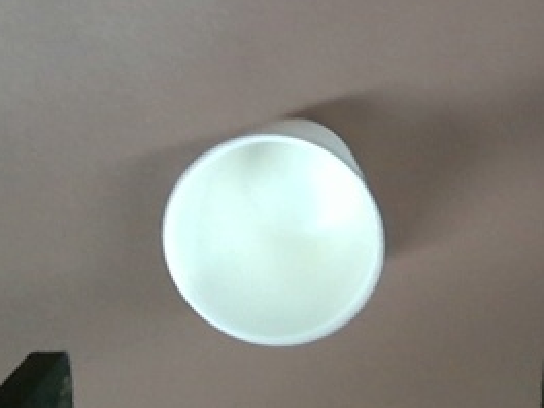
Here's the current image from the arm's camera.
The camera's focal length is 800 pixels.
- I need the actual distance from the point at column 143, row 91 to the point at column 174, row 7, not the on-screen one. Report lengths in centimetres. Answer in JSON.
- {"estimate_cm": 4.1}
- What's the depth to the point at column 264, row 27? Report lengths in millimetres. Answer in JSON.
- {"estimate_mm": 346}
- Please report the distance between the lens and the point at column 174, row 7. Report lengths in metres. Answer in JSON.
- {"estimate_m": 0.348}
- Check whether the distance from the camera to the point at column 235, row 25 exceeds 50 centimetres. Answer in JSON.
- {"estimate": false}
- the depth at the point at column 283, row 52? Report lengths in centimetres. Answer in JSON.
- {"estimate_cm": 34.9}
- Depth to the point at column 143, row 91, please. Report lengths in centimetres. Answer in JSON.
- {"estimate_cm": 36.1}
